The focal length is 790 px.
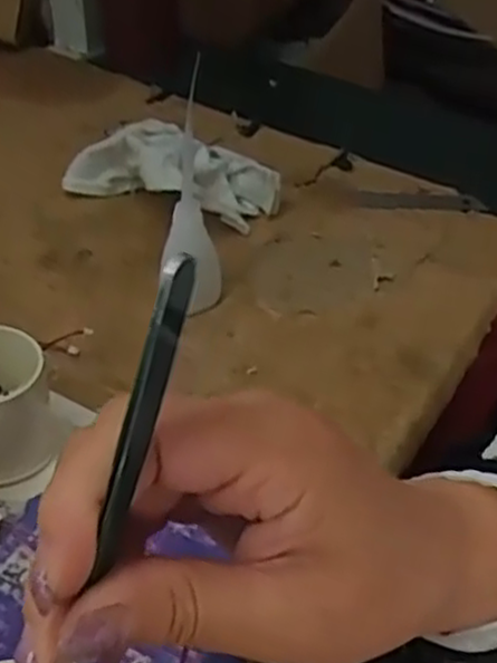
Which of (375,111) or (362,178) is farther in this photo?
(375,111)

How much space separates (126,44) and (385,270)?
1.142 ft

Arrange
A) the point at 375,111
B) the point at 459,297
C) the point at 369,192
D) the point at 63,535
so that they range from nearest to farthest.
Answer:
1. the point at 63,535
2. the point at 459,297
3. the point at 369,192
4. the point at 375,111

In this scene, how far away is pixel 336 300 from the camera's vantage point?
1.536 feet

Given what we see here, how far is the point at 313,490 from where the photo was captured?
0.587 feet

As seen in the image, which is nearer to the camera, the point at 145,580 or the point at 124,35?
the point at 145,580

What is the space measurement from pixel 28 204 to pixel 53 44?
0.26m

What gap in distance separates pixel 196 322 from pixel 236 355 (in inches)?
1.54

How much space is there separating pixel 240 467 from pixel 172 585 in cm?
3.0

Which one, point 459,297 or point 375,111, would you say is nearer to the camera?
point 459,297

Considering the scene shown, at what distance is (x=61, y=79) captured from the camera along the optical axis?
64.9 cm

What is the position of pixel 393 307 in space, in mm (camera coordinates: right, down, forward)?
(84, -14, 463)

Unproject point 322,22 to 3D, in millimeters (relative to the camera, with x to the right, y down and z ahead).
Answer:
(104, -435, 1162)

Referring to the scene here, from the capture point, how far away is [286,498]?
0.583 feet

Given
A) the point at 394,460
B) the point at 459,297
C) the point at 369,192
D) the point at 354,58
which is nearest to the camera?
the point at 394,460

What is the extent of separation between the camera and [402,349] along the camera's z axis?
43.7cm

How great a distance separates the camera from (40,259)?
1.562 ft

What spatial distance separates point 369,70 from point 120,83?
1.826 ft

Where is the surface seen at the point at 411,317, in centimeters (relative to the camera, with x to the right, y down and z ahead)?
(9.3, -0.8, 45.8)

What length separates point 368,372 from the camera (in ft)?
1.39

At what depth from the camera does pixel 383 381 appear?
1.369 feet

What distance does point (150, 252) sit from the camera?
49.1 cm

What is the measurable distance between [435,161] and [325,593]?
1.835ft
